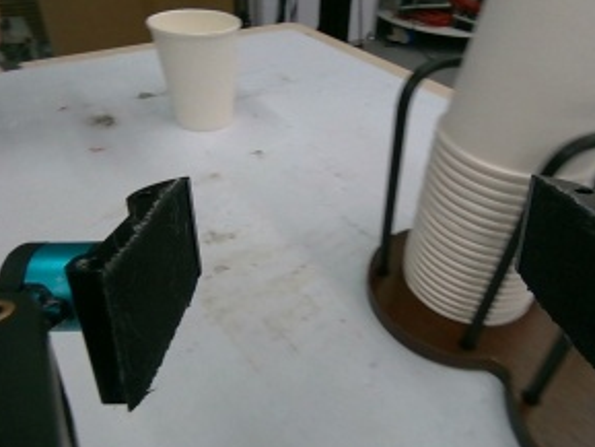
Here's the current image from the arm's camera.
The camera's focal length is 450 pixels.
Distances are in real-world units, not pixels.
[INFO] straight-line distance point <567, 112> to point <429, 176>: 6.9cm.
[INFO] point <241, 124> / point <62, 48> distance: 166.9cm.
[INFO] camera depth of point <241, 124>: 43.5cm.
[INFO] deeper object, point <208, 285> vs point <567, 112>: Point <208, 285>.
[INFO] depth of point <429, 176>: 21.9cm.
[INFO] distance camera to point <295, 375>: 22.3cm.
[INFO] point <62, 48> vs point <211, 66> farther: Point <62, 48>.
